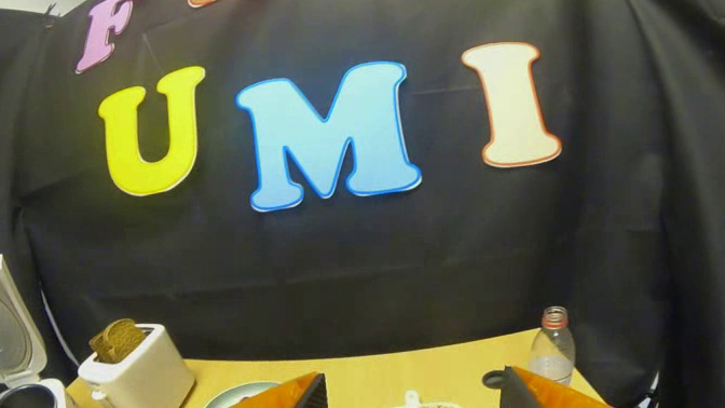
(1) Could you estimate how far point x=262, y=38 is from the camera in centimeters? Round it. Write numbers in words.
Solution: sixty-four centimetres
(2) Measure point x=391, y=322 to the toaster at x=136, y=380, straight line. Give it in centimeters. Round it. Write numbers in words.
Solution: fifty-one centimetres
(3) From this vantage point, how far off is the toaster at x=136, y=380 in centimeters? Round it. Write numbers in words.
Solution: forty centimetres
(4) the depth at point x=356, y=390 in centimeters? Round it. Write numbers in words.
Solution: fifty-one centimetres
(5) 40 centimetres — is point x=578, y=324 closer than that to the camera?
Solution: no
(6) In the actual world, point x=250, y=311 is how far from point x=262, y=38 in centimeters? Round it. Write numbers in words.
Solution: sixty-six centimetres
